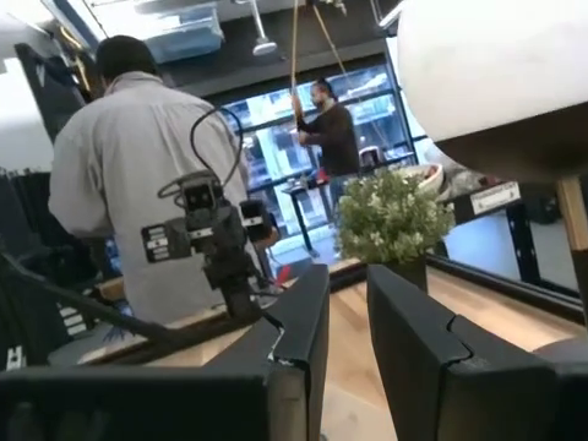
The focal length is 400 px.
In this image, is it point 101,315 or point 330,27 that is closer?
point 101,315

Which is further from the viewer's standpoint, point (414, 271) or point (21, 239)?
point (21, 239)

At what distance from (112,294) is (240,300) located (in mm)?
1217

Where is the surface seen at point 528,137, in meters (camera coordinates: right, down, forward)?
(0.142, -0.050, 0.232)

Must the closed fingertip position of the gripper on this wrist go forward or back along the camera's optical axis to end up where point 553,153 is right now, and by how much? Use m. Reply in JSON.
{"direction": "forward", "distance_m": 0.131}

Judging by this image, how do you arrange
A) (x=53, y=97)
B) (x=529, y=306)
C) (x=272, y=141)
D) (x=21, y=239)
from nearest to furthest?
(x=529, y=306) < (x=53, y=97) < (x=21, y=239) < (x=272, y=141)

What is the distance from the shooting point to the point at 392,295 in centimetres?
8.5

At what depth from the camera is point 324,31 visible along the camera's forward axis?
473.0 centimetres

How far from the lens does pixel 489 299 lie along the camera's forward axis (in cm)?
56.1

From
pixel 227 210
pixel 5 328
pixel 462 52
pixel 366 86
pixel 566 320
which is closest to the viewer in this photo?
pixel 462 52

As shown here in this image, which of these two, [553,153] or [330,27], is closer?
[553,153]

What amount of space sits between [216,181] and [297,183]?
3.532 meters

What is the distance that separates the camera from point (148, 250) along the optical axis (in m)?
0.593

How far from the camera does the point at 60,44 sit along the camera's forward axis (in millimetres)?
3724

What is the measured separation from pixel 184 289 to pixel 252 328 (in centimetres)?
86.9

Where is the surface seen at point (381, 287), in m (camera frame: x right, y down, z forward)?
(0.020, 0.015, 0.091)

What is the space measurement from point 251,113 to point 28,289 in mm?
4137

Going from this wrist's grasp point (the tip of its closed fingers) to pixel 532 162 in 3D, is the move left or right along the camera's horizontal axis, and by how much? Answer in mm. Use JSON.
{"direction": "right", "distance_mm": 139}

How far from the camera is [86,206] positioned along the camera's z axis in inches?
36.38

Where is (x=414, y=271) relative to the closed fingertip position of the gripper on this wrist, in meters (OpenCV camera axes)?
(0.171, 0.061, 0.502)

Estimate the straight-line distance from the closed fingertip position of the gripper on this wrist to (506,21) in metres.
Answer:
0.184

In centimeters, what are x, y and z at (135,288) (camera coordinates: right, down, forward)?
(-34.5, 14.8, 89.3)

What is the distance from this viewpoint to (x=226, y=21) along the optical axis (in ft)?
15.181

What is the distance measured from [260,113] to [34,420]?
4763 millimetres

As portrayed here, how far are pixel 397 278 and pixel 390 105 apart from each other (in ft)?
16.650

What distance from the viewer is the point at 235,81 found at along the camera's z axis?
4634mm

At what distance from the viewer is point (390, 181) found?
0.599 meters
